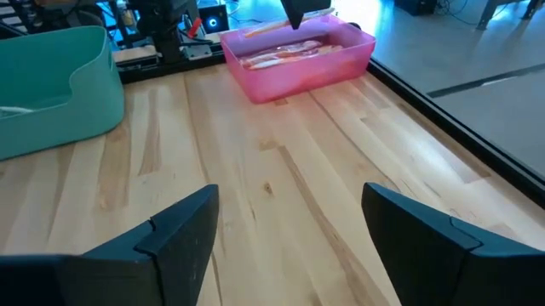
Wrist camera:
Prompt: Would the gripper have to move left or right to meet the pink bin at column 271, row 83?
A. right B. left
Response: B. left

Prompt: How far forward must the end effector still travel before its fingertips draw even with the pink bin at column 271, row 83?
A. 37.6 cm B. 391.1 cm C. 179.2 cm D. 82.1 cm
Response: A. 37.6 cm

